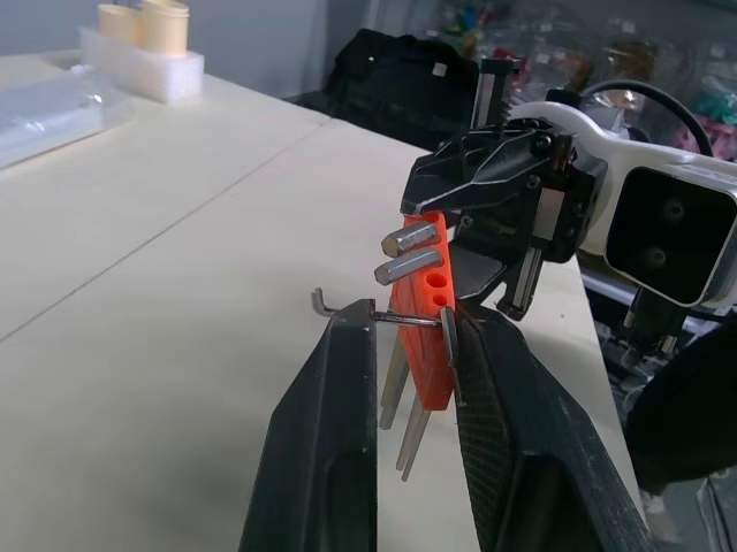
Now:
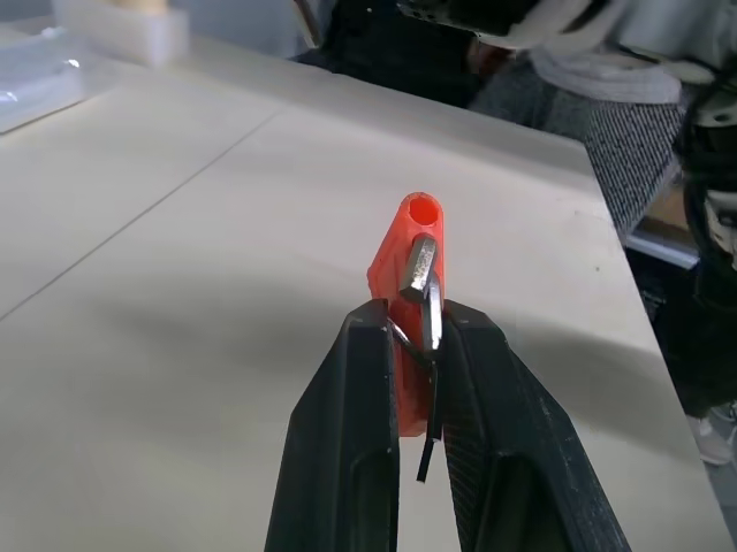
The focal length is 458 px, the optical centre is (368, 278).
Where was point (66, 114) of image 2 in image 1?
[84, 145]
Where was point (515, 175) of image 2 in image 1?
hidden
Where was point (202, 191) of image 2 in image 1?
[205, 229]
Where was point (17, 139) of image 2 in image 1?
[36, 166]
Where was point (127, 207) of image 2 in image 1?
[133, 240]
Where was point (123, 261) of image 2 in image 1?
[125, 292]
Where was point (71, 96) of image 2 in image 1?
[91, 128]
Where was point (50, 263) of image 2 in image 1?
[56, 289]
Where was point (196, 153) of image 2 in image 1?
[202, 192]
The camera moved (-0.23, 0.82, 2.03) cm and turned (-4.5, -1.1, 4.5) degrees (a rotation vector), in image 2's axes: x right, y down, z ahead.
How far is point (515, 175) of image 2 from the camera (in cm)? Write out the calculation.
Match in image 1: hidden, so can't triangulate
Depth ≈ 51.9 cm
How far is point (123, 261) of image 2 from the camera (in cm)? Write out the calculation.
Match in image 1: (125, 292)
Lens distortion: small
With the camera's turn undone = (125, 292) rotated by (4.5, 1.1, -4.5) degrees = (137, 275)
Parallax in x = 137 − 123 = 14 px
Pixels from centre = 137 − 368 = -231 px
Depth = (focal length × move right − pixels from centre × move ahead) / parallax = (458 × (-0.23) − (-231) × 2.03) / 14 = (-105.34 − (-468.93)) / 14 = 363.59 / 14 = 26.0 cm
